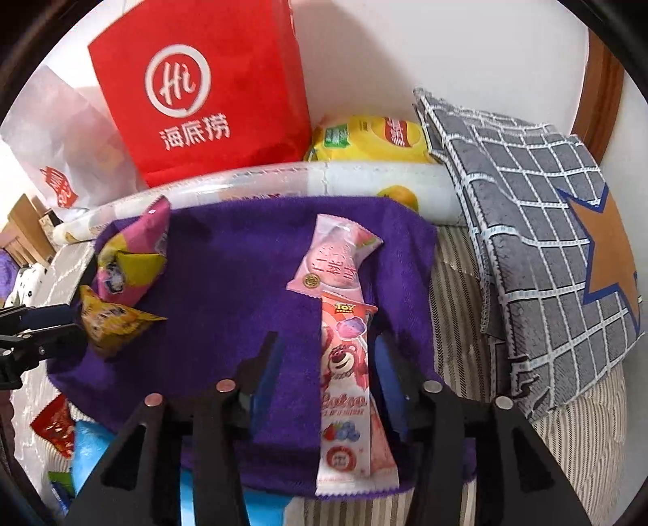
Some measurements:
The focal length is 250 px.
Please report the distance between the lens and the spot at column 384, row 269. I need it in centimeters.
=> about 16.9 centimeters
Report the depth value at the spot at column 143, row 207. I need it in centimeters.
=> about 21.4 centimeters
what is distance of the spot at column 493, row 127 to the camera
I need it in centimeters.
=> about 20.5 centimeters
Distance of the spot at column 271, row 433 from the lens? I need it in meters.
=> about 0.129 meters
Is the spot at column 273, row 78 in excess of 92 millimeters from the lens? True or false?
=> true
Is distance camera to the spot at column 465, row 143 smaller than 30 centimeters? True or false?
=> true
